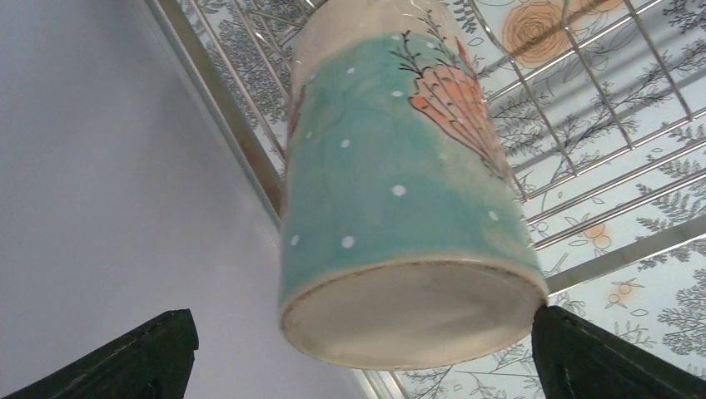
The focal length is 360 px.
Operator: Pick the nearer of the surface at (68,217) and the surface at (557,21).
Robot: The surface at (68,217)
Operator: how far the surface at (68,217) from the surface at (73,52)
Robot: Approx. 5.1 inches
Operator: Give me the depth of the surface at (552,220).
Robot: Approx. 9.2 inches
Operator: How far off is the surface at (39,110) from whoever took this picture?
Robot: Approx. 8.0 inches
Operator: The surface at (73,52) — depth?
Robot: Approx. 9.6 inches
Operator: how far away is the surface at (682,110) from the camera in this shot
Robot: Approx. 8.2 inches
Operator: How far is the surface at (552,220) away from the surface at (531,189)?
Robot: Approx. 1.0 inches
